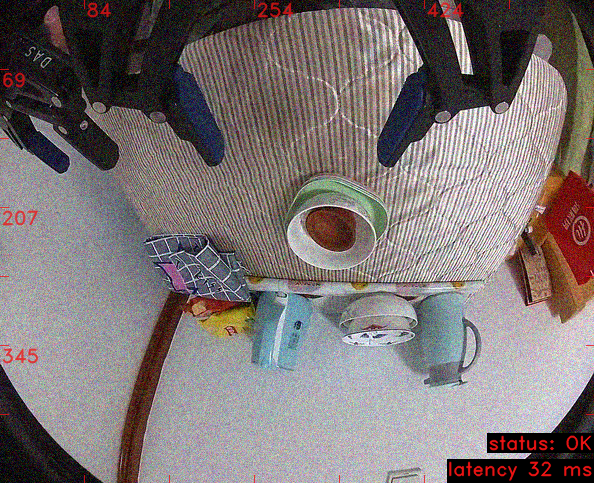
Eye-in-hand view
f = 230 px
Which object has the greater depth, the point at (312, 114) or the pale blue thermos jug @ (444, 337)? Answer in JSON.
{"answer": "pale blue thermos jug @ (444, 337)"}
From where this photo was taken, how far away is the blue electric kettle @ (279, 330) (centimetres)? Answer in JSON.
{"answer_cm": 48.3}
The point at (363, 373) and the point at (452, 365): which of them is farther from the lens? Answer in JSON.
{"answer": "point at (363, 373)"}
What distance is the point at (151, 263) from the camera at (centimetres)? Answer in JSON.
{"answer_cm": 65.3}
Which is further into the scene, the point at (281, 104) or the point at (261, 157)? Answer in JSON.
{"answer": "point at (261, 157)"}
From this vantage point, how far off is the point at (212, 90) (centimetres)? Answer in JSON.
{"answer_cm": 25.6}
